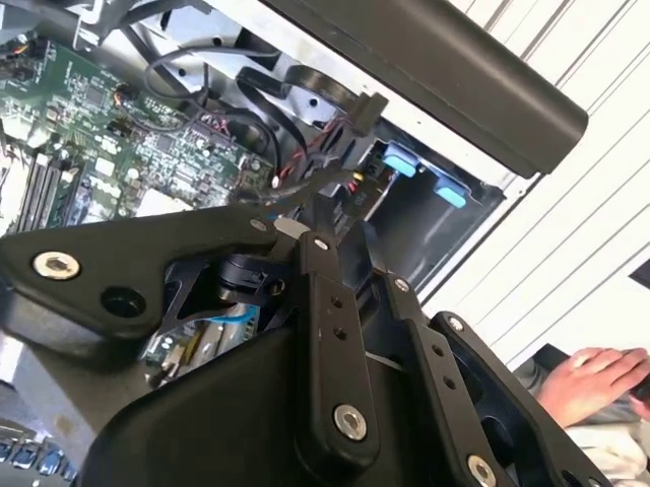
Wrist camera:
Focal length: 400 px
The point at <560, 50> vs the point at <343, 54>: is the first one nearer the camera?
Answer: no
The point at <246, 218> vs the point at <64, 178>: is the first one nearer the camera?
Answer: yes
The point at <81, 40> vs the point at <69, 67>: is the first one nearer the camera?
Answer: yes
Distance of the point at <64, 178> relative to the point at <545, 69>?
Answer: about 39 cm
